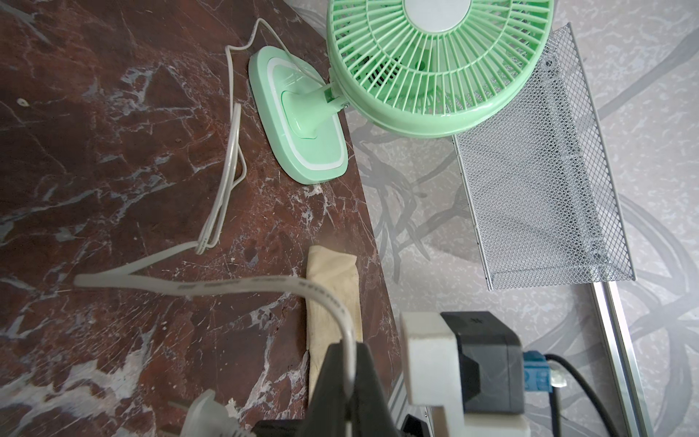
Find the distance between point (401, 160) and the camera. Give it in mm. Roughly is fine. The camera is 587 millimeters from point (401, 160).
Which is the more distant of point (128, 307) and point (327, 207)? Point (327, 207) is further away.
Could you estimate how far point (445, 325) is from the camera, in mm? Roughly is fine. It's roughly 104 millimeters from the lens.
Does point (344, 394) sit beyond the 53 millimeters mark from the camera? Yes
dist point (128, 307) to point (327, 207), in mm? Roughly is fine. My estimate is 283 millimeters.
